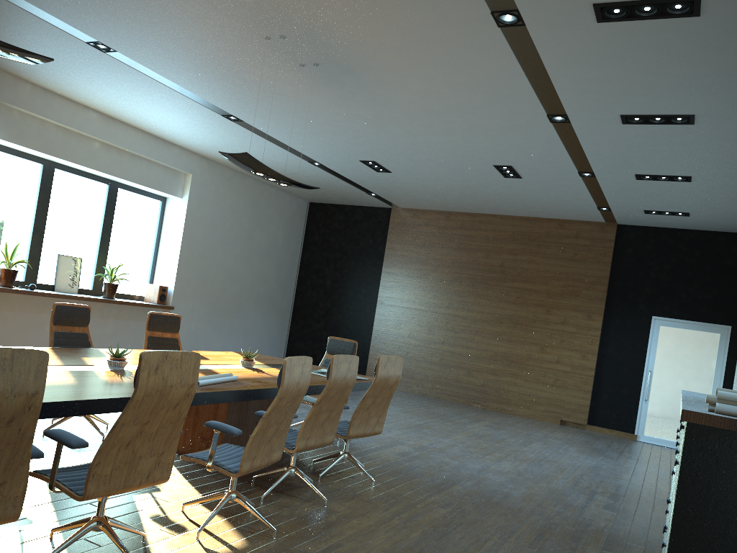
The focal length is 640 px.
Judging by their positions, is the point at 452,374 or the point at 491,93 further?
the point at 452,374

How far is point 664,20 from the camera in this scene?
4.31 m

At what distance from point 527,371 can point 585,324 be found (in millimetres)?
1346

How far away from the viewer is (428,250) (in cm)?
1283

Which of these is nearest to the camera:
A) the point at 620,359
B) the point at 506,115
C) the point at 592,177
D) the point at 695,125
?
the point at 695,125

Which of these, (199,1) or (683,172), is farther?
(683,172)

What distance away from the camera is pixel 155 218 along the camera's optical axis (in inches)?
436

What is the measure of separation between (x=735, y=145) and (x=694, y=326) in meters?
5.01

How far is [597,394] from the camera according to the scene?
11.3 metres

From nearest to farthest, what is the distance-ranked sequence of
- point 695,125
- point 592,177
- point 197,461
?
point 197,461, point 695,125, point 592,177

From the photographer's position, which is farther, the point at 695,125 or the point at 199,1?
the point at 695,125

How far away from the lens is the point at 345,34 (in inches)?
209

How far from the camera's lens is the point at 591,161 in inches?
308

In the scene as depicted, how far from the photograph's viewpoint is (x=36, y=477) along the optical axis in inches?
123

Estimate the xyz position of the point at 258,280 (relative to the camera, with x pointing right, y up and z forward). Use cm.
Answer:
(-226, 52, 1304)

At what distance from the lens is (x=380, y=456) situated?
6.62 metres

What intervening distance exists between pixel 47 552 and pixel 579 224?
33.9 ft

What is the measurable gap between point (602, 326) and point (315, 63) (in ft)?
24.8

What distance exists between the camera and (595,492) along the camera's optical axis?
21.3 feet

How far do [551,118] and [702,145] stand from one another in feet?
5.34

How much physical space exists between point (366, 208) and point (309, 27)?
839 centimetres

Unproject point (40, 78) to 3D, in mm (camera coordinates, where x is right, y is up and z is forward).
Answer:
(-4079, 2834, 7933)

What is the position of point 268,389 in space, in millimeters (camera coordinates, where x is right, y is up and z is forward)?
(-735, -609, 4665)
